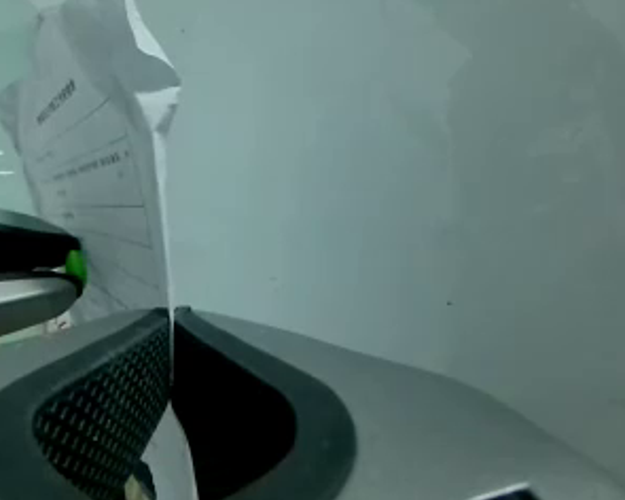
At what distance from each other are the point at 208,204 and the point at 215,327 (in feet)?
0.696

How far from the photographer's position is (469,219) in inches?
6.60

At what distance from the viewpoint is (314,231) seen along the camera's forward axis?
0.743 feet

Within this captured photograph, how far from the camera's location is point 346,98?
0.189 metres

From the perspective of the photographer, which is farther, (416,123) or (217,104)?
(217,104)

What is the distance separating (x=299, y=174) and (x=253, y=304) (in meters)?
0.117

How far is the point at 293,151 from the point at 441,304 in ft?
0.427

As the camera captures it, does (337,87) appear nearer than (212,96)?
Yes

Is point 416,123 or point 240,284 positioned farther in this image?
point 240,284

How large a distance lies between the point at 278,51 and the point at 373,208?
129 mm

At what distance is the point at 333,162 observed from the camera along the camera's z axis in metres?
0.205

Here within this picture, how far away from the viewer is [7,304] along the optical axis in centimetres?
11.7

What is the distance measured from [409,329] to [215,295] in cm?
18.2

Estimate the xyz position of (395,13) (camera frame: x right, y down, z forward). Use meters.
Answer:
(0.057, -0.123, 0.156)

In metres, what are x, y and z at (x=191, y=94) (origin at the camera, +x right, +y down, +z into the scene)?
(-0.114, -0.155, 0.280)

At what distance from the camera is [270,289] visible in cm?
26.1

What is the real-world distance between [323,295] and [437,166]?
0.110 metres

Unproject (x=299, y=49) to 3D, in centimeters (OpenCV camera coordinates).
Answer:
(0.0, -13.4, 19.7)

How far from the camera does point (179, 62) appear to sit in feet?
0.942

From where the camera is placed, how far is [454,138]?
0.161 m

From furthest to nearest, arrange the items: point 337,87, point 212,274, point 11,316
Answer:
1. point 212,274
2. point 337,87
3. point 11,316

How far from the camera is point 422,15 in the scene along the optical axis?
14.9 cm

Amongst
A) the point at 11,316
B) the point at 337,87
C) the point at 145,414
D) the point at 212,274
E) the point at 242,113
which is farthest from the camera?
the point at 212,274
